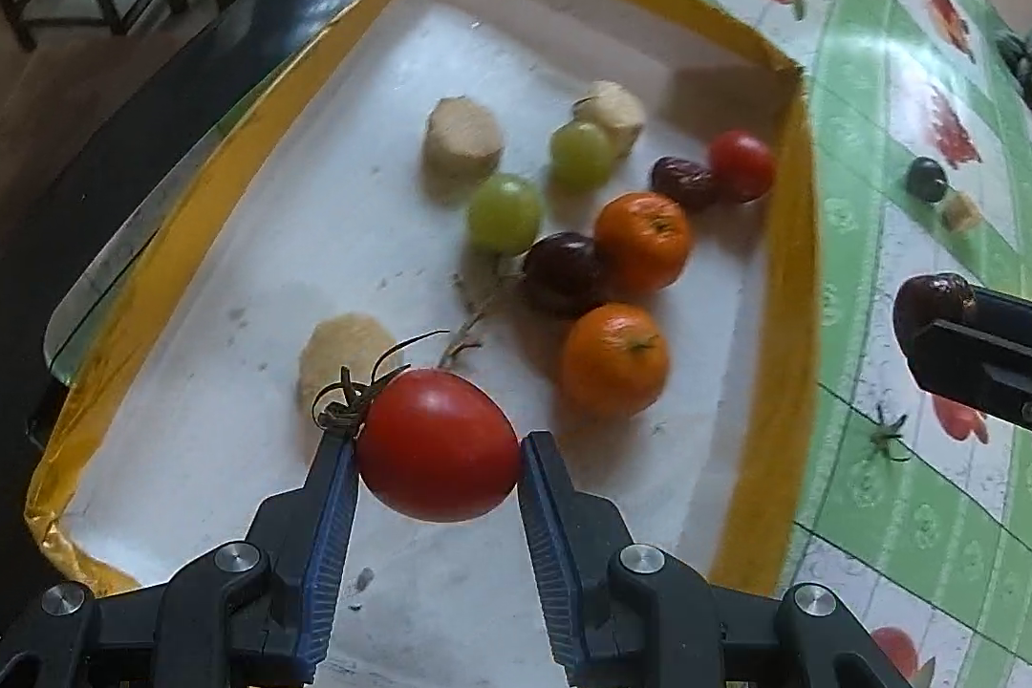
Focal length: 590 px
[request] width of the red tomato at x=440, y=455, in cm?
[reply] 3.2
[request] How far back from the lens is the yellow-rimmed tray at x=311, y=213, in cm?
[reply] 20.2
